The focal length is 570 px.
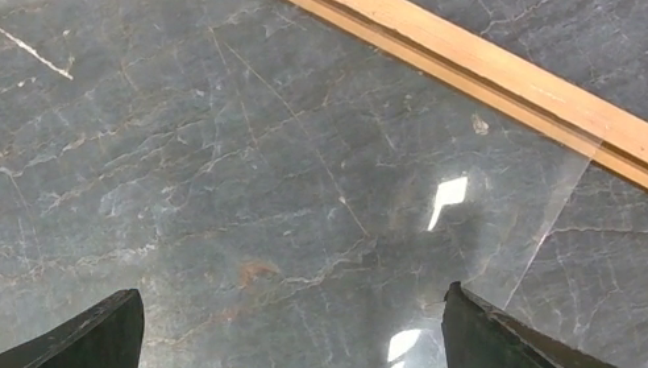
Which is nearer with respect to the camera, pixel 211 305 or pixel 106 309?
pixel 106 309

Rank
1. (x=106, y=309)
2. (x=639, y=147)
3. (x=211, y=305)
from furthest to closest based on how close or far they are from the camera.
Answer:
(x=211, y=305)
(x=639, y=147)
(x=106, y=309)

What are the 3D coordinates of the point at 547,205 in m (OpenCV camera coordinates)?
(0.100, 0.010, 0.261)

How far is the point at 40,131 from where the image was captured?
284mm

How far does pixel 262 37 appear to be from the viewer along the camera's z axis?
28.0 centimetres

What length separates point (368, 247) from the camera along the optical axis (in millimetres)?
264

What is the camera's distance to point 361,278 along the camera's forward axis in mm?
263

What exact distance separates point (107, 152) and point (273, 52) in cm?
9.5

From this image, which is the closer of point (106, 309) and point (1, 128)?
point (106, 309)

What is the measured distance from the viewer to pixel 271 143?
10.78 inches

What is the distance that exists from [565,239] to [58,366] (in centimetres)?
22.6

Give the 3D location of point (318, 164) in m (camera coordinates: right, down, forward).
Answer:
(-0.003, -0.009, 0.271)

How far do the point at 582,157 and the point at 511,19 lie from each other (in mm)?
71

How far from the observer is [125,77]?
11.16 inches

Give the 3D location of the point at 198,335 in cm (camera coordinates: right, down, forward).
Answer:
(-6.0, 7.3, 26.5)

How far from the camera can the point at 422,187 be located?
0.266 meters

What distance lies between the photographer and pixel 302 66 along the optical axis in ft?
0.910

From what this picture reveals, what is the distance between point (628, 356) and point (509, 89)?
0.129 metres

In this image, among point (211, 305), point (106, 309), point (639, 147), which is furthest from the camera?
point (211, 305)

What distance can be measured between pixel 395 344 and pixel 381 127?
0.331 ft

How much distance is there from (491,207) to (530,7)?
0.094 m

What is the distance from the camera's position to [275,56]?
27.9 centimetres
